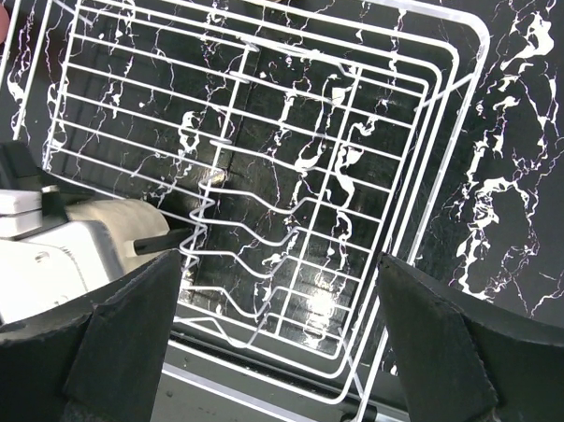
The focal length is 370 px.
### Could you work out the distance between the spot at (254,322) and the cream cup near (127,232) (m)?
Roughly 0.164 meters in a straight line.

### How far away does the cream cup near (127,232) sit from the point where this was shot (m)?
Depth: 0.303 meters.

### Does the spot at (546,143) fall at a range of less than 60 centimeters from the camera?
Yep.

